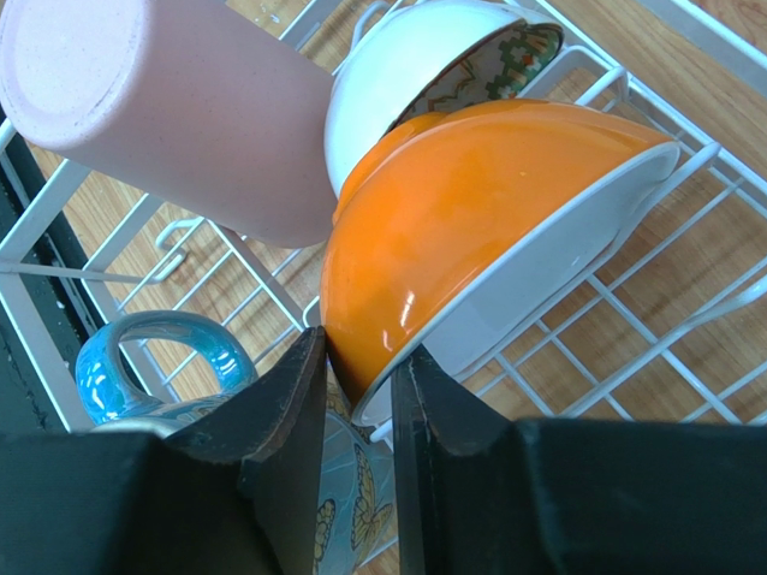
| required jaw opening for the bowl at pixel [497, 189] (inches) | 3.3 |
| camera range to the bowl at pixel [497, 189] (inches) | 4.3 |
